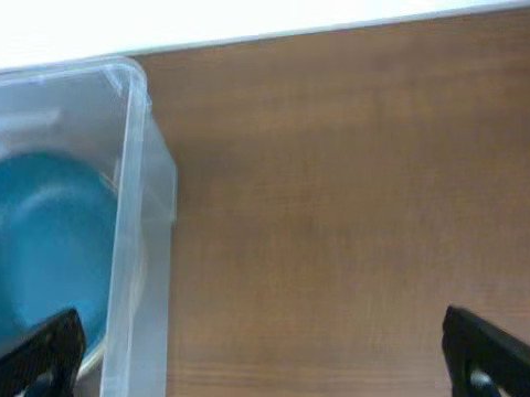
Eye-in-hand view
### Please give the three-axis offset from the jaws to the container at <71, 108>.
16.7 centimeters left; 1.1 centimeters up; 25.1 centimeters forward

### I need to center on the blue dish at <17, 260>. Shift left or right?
left

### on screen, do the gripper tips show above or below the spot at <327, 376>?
above

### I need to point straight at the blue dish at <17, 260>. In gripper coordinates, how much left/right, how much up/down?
23.5 centimeters left; 13.0 centimeters down

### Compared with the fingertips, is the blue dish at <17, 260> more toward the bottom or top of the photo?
top

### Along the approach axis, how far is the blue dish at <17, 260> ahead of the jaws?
21.7 centimeters

